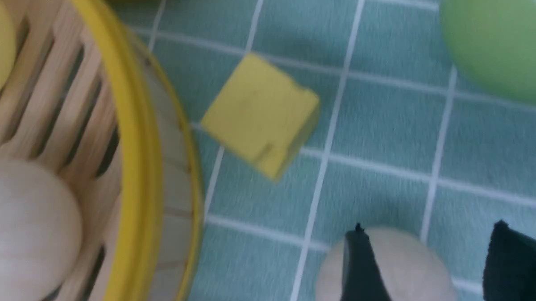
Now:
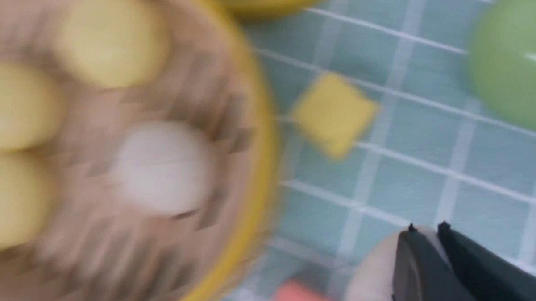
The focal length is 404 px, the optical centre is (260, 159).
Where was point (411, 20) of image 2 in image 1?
out of view
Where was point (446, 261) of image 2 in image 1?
on the gripper
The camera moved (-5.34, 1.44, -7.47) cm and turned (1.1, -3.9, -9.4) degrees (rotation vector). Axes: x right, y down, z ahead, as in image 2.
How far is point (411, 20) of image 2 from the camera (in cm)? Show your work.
In image 1: out of view, so can't triangulate
Depth ≈ 26.9 cm
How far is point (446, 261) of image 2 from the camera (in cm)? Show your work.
In image 1: it moves with the camera, so can't triangulate
Depth ≈ 10.2 cm
